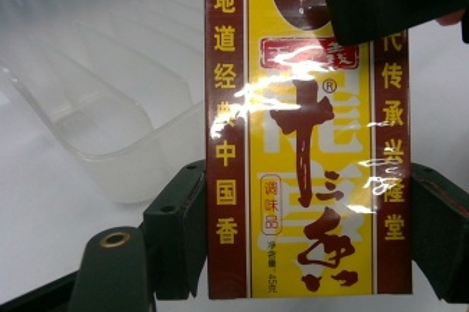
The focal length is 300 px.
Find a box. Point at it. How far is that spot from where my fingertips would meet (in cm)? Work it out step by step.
Where the fingertips would meet: pixel (301, 184), depth ≈ 11.4 cm
Box: pixel (309, 144), depth ≈ 7.9 cm
Forward = object depth - fingertip depth = 7.9 - 11.4 = -3.5 cm
Right of the fingertips ≈ -0.1 cm
Down from the fingertips ≈ -1.3 cm
Total distance = √(forward² + right² + down²) = √((-3.5)² + (-0.1)² + (-1.3)²) = 3.7 cm
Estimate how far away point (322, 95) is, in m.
0.079
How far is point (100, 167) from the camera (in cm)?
14.3
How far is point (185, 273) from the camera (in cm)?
6.6
